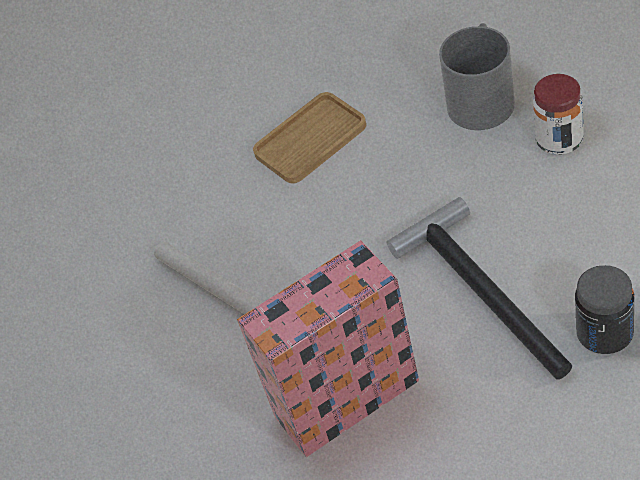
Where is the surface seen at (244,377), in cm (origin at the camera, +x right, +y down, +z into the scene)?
(-9.1, 16.6, 162.1)

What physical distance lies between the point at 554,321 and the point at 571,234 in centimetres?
13.2

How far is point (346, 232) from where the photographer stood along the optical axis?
1732 mm

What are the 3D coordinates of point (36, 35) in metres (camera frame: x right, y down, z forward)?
(-0.438, -0.316, 2.078)

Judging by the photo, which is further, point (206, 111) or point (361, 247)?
point (206, 111)

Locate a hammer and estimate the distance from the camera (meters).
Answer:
(478, 280), 1.619 meters

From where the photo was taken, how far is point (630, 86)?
180.2 cm

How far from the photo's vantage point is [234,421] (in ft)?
5.202

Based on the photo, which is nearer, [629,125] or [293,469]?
[293,469]

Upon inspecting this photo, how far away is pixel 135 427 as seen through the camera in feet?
5.263

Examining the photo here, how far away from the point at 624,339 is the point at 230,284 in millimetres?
486

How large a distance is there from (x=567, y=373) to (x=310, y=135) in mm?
516

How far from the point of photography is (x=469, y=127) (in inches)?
70.91

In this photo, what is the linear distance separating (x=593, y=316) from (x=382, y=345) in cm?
23.8

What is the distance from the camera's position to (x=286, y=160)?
182.3cm

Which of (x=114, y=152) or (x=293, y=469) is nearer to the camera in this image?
(x=293, y=469)

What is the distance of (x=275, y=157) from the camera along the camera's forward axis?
1830 mm

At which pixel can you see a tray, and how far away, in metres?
[309, 137], 1.842 metres

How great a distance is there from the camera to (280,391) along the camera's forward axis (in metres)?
1.434
